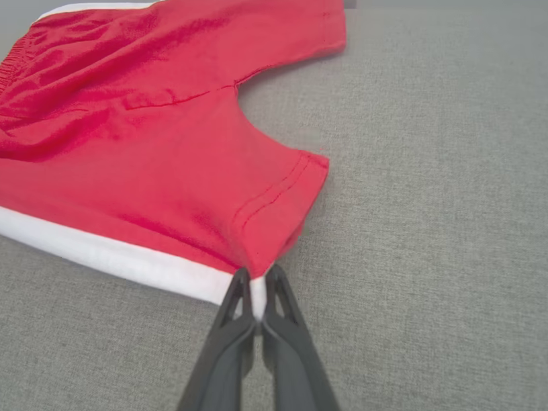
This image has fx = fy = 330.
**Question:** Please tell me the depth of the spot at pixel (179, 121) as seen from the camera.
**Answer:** I'd estimate 9.3 in.

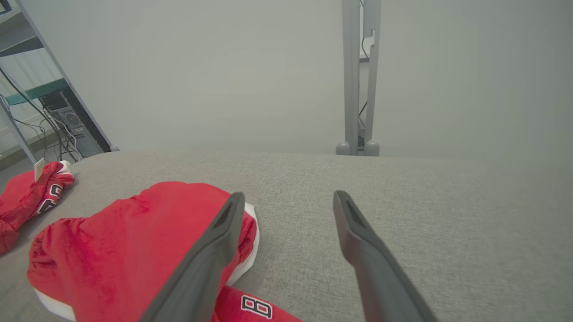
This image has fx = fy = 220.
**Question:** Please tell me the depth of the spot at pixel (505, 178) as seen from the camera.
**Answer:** I'd estimate 9.3 in.

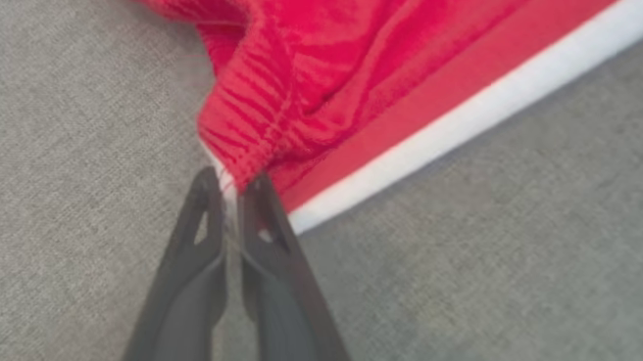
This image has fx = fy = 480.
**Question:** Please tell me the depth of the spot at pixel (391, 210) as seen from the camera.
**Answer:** I'd estimate 5.8 in.

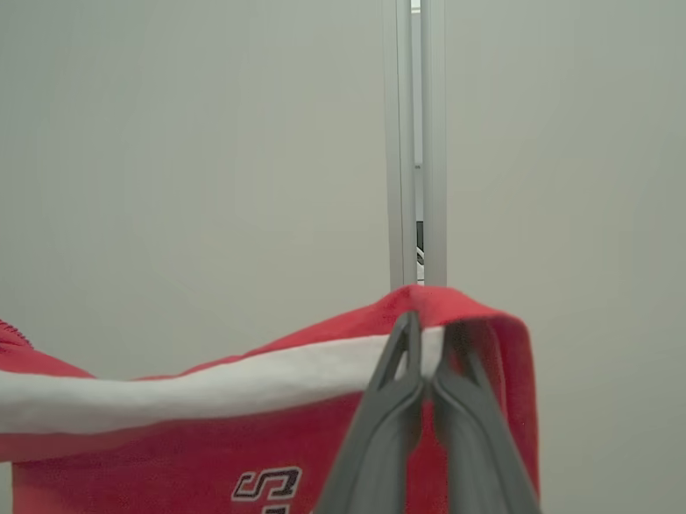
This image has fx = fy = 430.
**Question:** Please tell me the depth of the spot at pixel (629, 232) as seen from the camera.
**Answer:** I'd estimate 18.2 in.

